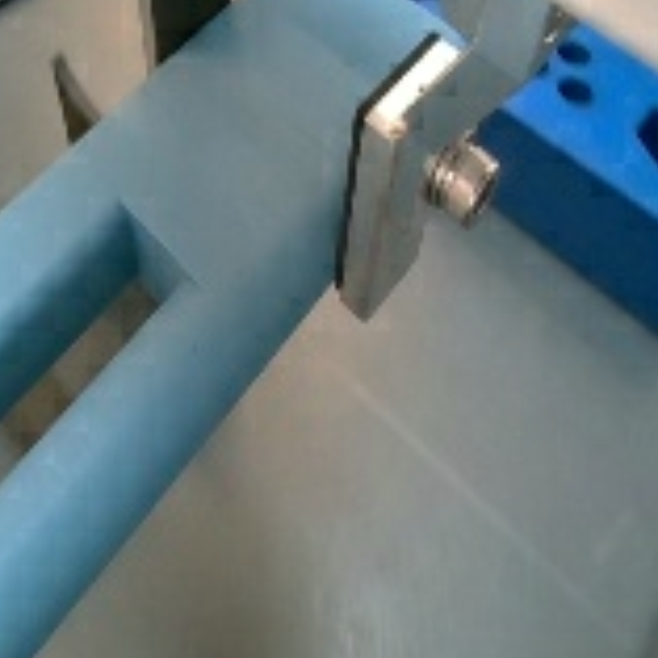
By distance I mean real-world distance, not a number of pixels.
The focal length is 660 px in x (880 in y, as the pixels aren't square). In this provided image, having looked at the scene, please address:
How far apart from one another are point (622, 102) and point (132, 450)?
339mm

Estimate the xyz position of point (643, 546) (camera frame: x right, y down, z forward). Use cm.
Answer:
(13.7, 7.2, 30.9)

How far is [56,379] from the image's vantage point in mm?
307

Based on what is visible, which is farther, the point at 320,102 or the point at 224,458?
the point at 224,458

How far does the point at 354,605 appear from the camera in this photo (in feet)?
0.93

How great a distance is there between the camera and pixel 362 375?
0.34 meters

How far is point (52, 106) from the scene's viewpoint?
40.8cm

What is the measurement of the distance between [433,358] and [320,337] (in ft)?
0.19

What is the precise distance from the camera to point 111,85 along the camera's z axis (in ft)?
1.38

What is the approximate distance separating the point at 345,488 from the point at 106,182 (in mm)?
202

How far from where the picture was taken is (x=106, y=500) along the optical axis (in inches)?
4.16

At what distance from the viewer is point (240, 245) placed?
0.12 meters

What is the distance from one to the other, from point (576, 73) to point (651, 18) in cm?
33.8

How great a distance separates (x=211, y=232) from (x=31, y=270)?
0.04 metres

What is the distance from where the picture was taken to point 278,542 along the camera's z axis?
11.48 inches

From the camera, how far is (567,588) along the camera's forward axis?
0.30 m

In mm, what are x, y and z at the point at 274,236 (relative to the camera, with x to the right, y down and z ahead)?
(-11, -13, 125)

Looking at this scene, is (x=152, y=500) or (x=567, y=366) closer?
(x=152, y=500)

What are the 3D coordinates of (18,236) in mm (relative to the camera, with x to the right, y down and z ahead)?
(-60, -13, 121)

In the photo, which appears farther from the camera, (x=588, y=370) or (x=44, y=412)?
(x=588, y=370)

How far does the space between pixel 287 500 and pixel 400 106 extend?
21.3 cm

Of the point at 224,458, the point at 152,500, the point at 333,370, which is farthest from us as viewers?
the point at 333,370

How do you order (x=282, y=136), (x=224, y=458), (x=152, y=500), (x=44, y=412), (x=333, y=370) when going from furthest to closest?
(x=333, y=370) → (x=224, y=458) → (x=44, y=412) → (x=282, y=136) → (x=152, y=500)
